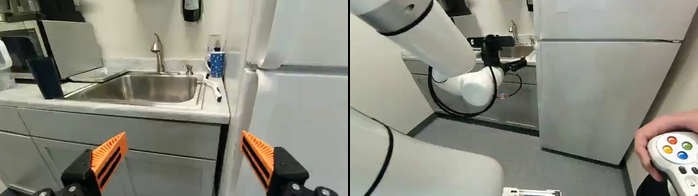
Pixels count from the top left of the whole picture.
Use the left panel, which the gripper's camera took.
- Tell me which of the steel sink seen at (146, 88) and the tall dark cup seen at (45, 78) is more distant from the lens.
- The steel sink, I'd say.
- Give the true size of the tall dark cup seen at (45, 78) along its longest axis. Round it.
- Around 18 cm long.
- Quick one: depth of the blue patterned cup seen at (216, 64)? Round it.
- It's 82 cm away.
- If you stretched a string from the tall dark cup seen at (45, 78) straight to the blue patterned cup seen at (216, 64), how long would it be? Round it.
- Roughly 80 cm in a straight line.
